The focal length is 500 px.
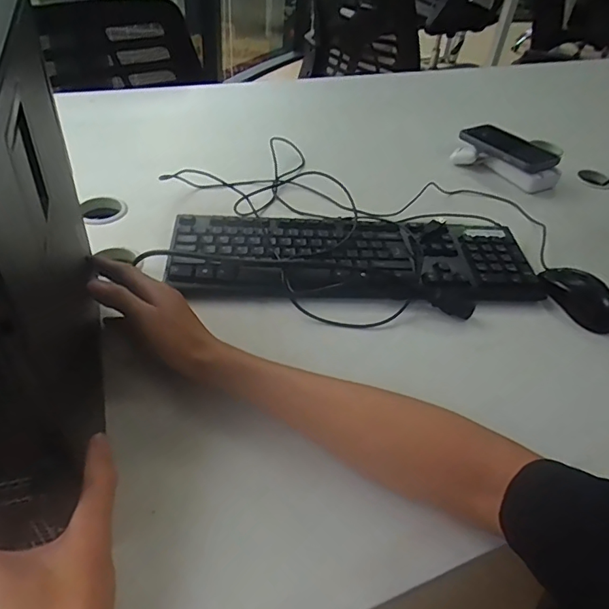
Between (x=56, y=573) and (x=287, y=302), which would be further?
(x=287, y=302)

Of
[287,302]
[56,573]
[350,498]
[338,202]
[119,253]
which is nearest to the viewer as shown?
[56,573]

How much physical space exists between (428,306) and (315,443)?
0.24m

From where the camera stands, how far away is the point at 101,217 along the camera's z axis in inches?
27.03

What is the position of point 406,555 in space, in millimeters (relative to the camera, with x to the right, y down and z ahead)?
(75, 184, 365)

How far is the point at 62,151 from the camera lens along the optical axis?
0.45m

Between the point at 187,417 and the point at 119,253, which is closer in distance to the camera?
the point at 187,417

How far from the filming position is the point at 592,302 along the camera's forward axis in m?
0.58

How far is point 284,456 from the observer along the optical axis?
15.95 inches

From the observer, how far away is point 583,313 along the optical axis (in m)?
0.58

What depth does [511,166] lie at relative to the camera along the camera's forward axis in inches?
31.95

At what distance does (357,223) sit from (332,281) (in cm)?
12.2

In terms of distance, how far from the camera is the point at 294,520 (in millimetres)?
380

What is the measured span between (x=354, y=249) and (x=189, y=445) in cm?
31.1

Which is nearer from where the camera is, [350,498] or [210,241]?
[350,498]

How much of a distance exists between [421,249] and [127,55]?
0.89 m

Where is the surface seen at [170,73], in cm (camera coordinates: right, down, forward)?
(-30.8, -53.0, 114.2)

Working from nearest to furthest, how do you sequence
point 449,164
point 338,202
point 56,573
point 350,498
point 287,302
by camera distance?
point 56,573 → point 350,498 → point 287,302 → point 338,202 → point 449,164

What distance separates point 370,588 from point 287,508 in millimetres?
81

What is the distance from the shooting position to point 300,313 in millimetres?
551

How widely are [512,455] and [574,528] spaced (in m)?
0.13

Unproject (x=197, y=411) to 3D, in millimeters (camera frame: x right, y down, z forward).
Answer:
(-95, 95, 440)

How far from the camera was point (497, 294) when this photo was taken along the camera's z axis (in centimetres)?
59.3
